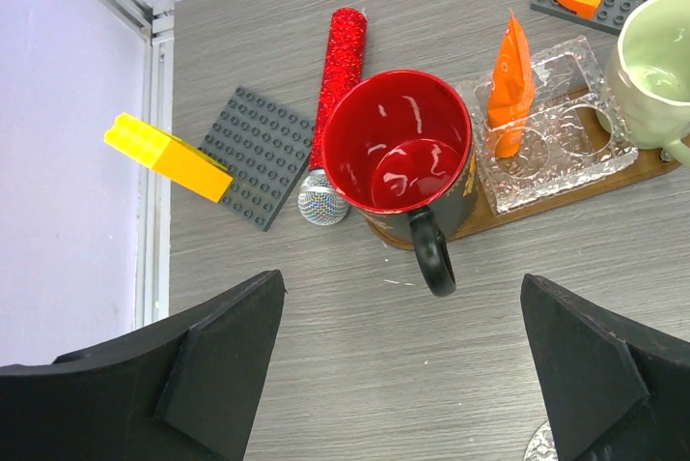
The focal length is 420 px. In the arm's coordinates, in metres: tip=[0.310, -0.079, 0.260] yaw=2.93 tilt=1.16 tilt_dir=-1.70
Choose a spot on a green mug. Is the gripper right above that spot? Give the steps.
Green mug: at (679, 66)
Where the gripper would land: (456, 322)
Error right in the picture ≈ 0.196 m
Error up in the picture ≈ 0.200 m
Picture right, in the arm's axes = (cos(yaw), sin(yaw)) = (cos(2.93), sin(2.93)) = (-0.978, 0.210)
Picture up, in the arm's axes = (-sin(yaw), cos(yaw)) = (-0.210, -0.978)
Move = error right * picture right + error up * picture up = 0.196 * (-0.978, 0.210) + 0.200 * (-0.210, -0.978) = (-0.234, -0.154) m
New position = tip + move = (0.310, -0.079) + (-0.234, -0.154) = (0.076, -0.233) m
Distance to move = sqrt((-0.234)^2 + (-0.154)^2) = 0.280 m
Lined up (within 0.02 m)? 0.280 >= 0.02, so no
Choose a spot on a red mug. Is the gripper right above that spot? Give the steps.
Red mug: at (404, 143)
Where the gripper would land: (456, 322)
Error right in the picture ≈ -0.037 m
Error up in the picture ≈ 0.157 m
Picture right, in the arm's axes = (cos(yaw), sin(yaw)) = (cos(2.93), sin(2.93)) = (-0.978, 0.210)
Picture up, in the arm's axes = (-sin(yaw), cos(yaw)) = (-0.210, -0.978)
Move = error right * picture right + error up * picture up = -0.037 * (-0.978, 0.210) + 0.157 * (-0.210, -0.978) = (0.003, -0.161) m
New position = tip + move = (0.310, -0.079) + (0.003, -0.161) = (0.313, -0.240) m
Distance to move = sqrt(0.003^2 + (-0.161)^2) = 0.161 m
Lined up (within 0.02 m)? 0.161 >= 0.02, so no
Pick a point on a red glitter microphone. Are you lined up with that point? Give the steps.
Red glitter microphone: at (337, 66)
Where the gripper would land: (456, 322)
Error right in the picture ≈ -0.108 m
Error up in the picture ≈ 0.255 m
Picture right, in the arm's axes = (cos(yaw), sin(yaw)) = (cos(2.93), sin(2.93)) = (-0.978, 0.210)
Picture up, in the arm's axes = (-sin(yaw), cos(yaw)) = (-0.210, -0.978)
Move = error right * picture right + error up * picture up = -0.108 * (-0.978, 0.210) + 0.255 * (-0.210, -0.978) = (0.052, -0.272) m
New position = tip + move = (0.310, -0.079) + (0.052, -0.272) = (0.362, -0.351) m
Distance to move = sqrt(0.052^2 + (-0.272)^2) = 0.277 m
Lined up (within 0.02 m)? 0.277 >= 0.02, so no
